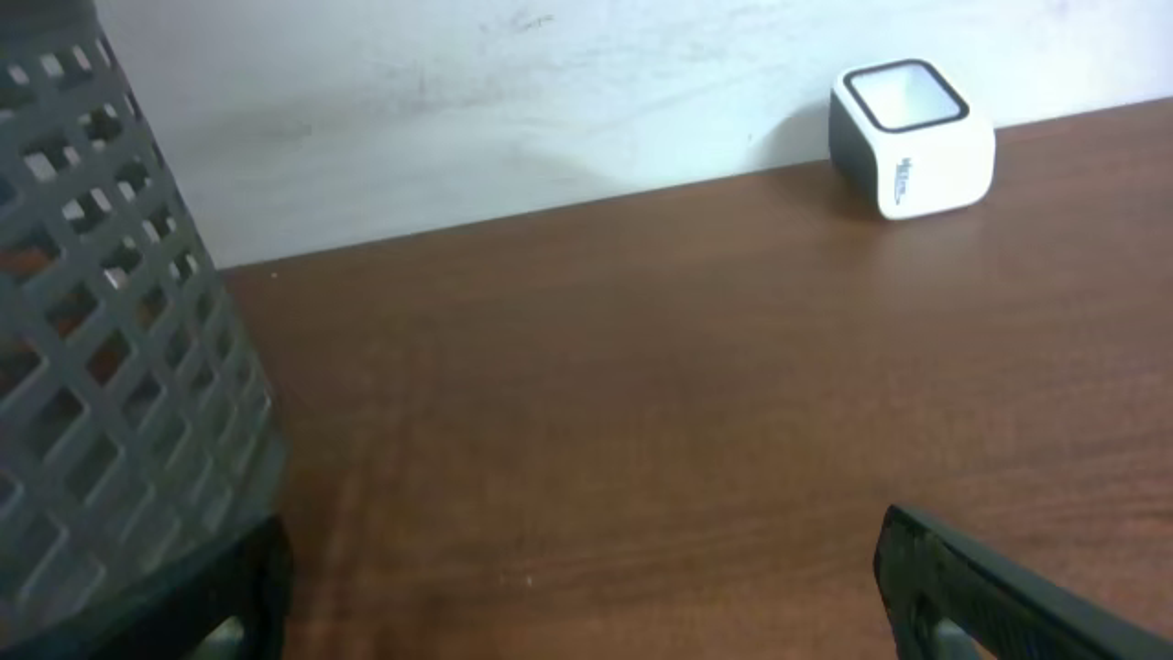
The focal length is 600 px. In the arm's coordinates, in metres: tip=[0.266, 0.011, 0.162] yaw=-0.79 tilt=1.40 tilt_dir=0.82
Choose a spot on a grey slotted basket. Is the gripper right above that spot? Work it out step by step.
Grey slotted basket: at (140, 442)
Spot straight below the gripper: below the picture
Gap right in the picture: about -0.205 m
Gap up in the picture: about 0.116 m
Picture right, in the arm's axes = (cos(yaw), sin(yaw)) = (cos(-0.79), sin(-0.79)) = (0.704, -0.710)
Picture up, in the arm's axes = (-sin(yaw), cos(yaw)) = (0.710, 0.704)
Move = gap right * picture right + gap up * picture up = -0.205 * (0.704, -0.710) + 0.116 * (0.710, 0.704) = (-0.062, 0.227) m
Target = tip + move = (0.266, 0.011) + (-0.062, 0.227) = (0.204, 0.238) m
Length of the move = sqrt((-0.062)^2 + 0.227^2) = 0.235 m
Lined up (within 0.02 m)? 0.235 >= 0.02, so no
